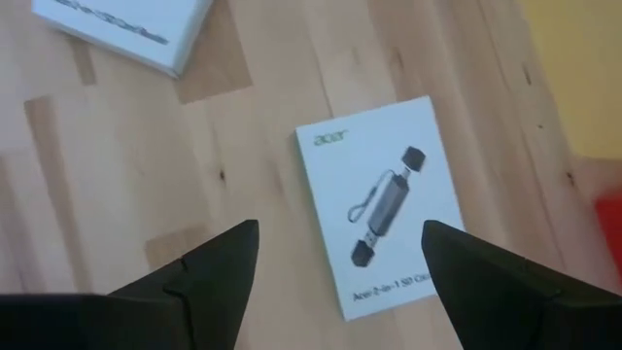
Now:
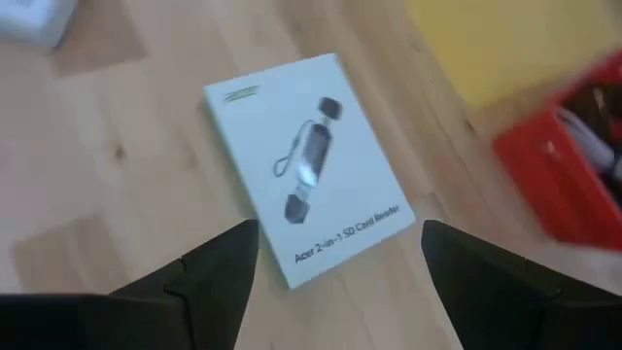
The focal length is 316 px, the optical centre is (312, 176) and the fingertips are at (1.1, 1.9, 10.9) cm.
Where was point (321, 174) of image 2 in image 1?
[391, 225]
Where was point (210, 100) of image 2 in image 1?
[299, 142]
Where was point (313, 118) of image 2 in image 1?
[394, 168]
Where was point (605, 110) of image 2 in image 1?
out of view
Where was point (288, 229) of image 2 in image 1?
[352, 271]
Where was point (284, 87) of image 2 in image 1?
[371, 134]
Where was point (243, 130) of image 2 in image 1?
[326, 175]
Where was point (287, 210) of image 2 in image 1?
[354, 254]
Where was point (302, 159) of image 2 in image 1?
[376, 209]
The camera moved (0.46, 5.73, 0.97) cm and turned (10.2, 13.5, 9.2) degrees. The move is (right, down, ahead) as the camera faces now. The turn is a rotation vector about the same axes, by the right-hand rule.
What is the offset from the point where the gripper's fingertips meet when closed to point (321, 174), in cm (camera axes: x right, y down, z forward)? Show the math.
Match in image 1: (391, 225)
Lens distortion: small
Without the rotation = (391, 225) rotated by (-10.2, -13.5, -9.2) degrees = (328, 275)
Shift in y = 275 - 174 = 101 px
Pixels from centre = 275 - 176 = 99 px
Depth = (focal length * move down - pixels from centre * move ahead) / shift = (316 * 5.73 - 99 * 0.97) / 101 = (1810.68 - 96.03) / 101 = 1714.65 / 101 = 17.0 cm
Right of the camera = (x - centre x) * depth / focal length = (321 - 312) * 17.0 / 316 = 0.5 cm
Down from the camera = (y - centre y) * depth / focal length = (174 - 176) * 17.0 / 316 = -0.1 cm
From the fingertips = (right, down, depth) - fingertips = (0.5, -0.1, 17.0) - (1.1, 1.9, 10.9) = (-0.6, -2.0, 6.1) cm
Between the fingers? no
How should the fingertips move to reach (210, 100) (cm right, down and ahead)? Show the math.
Match in image 1: (299, 142)
Lens distortion: small
Without the rotation = (299, 142) rotated by (-10.2, -13.5, -9.2) degrees = (222, 207)
Shift in y = 207 - 100 = 107 px
Pixels from centre = 207 - 176 = 31 px
Depth = (focal length * move down - pixels from centre * move ahead) / shift = (316 * 5.73 - 31 * 0.97) / 107 = (1810.68 - 30.07) / 107 = 1780.61 / 107 = 16.6 cm
Right of the camera = (x - centre x) * depth / focal length = (210 - 312) * 16.6 / 316 = -5.4 cm
Down from the camera = (y - centre y) * depth / focal length = (100 - 176) * 16.6 / 316 = -4.0 cm
From the fingertips = (right, down, depth) - fingertips = (-5.4, -4.0, 16.6) - (1.1, 1.9, 10.9) = (-6.5, -5.9, 5.7) cm
Between the fingers? no
